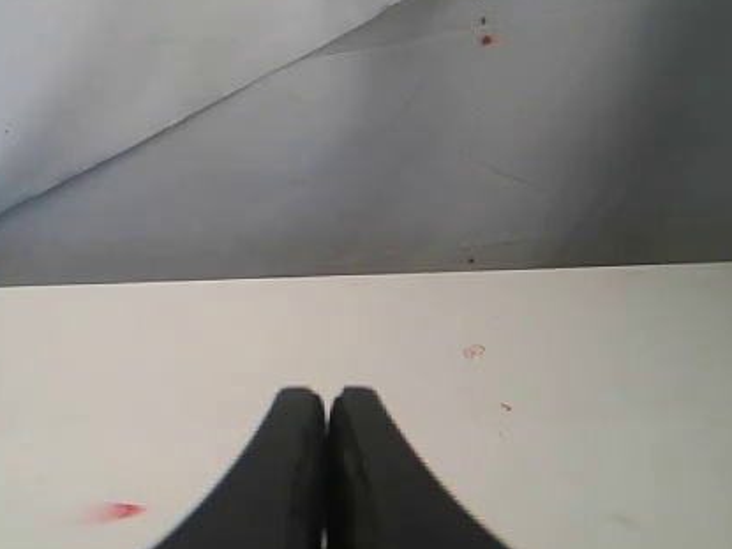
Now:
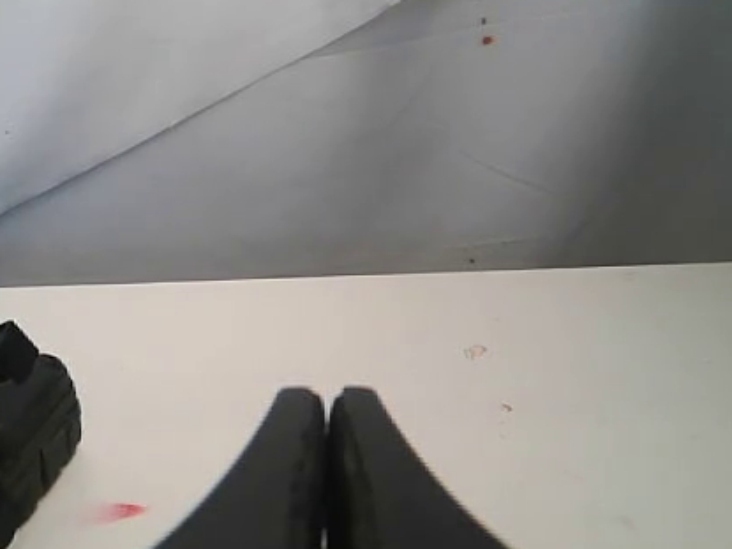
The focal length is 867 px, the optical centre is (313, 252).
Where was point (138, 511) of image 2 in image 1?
[137, 510]
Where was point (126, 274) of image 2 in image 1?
[125, 274]
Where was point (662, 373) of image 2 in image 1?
[661, 373]
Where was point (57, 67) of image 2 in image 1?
[56, 67]
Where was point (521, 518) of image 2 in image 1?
[519, 518]
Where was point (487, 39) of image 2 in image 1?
[486, 39]
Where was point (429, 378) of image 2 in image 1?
[428, 378]
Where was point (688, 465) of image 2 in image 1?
[687, 465]
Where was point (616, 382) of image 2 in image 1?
[615, 382]
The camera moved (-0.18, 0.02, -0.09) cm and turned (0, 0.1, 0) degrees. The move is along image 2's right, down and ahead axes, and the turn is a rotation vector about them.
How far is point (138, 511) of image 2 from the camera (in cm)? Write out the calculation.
Same point in image 1: (137, 510)
Lens distortion: small
Without the rotation = (137, 510) rotated by (0, -0.1, 0) degrees = (135, 510)
Shift in x = 135 - 138 = -3 px, too small to triangulate
Depth ≈ 45.8 cm
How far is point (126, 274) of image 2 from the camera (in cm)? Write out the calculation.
Same point in image 1: (125, 274)
Lens distortion: small
Without the rotation = (125, 274) rotated by (0, -0.1, 0) degrees = (123, 274)
Shift in x = 123 - 126 = -3 px, too small to triangulate
Depth ≈ 102.1 cm
